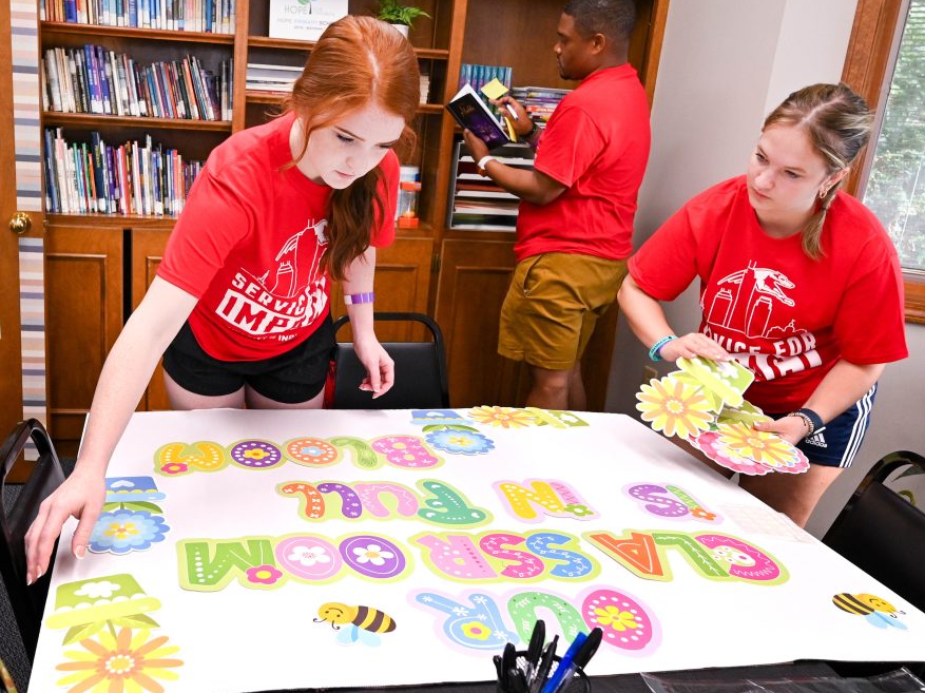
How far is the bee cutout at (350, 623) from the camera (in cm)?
102.2
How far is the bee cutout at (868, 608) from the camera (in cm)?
121.3
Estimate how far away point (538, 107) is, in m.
3.31
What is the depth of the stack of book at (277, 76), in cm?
300.0
